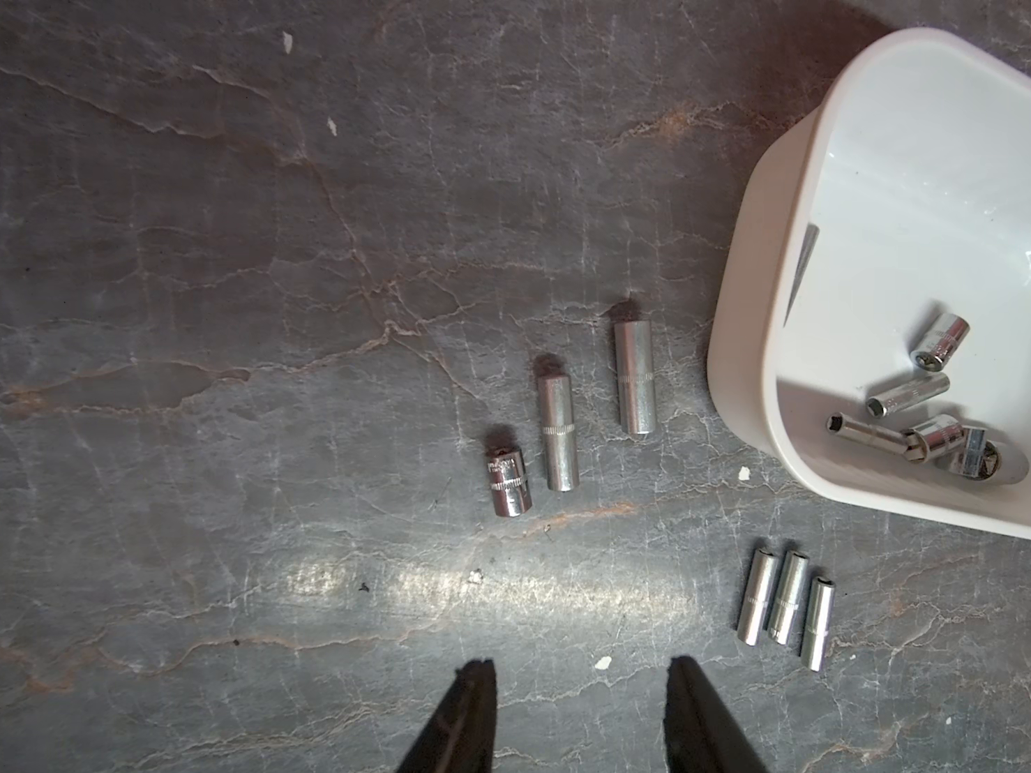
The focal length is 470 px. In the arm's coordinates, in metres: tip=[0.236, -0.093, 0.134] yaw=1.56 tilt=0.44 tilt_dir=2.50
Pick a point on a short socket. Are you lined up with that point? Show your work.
Short socket: pixel (511, 498)
Where the gripper would land: (510, 508)
Error right in the picture ≈ 0.001 m
Error up in the picture ≈ 0.004 m
Picture right, in the arm's axes = (cos(yaw), sin(yaw)) = (cos(1.56), sin(1.56)) = (0.011, 1.000)
Picture up, in the arm's axes = (-sin(yaw), cos(yaw)) = (-1.000, 0.011)
Move = error right × picture right + error up × picture up = 0.001 × (0.011, 1.000) + 0.004 × (-1.000, 0.011) = (-0.004, 0.001) m
Goal = tip + move = (0.236, -0.093) + (-0.004, 0.001) = (0.232, -0.092) m
Distance to move = √((-0.004)² + 0.001²) = 0.004 m
Lined up (within 0.02 m)? 0.004 < 0.02, so yes
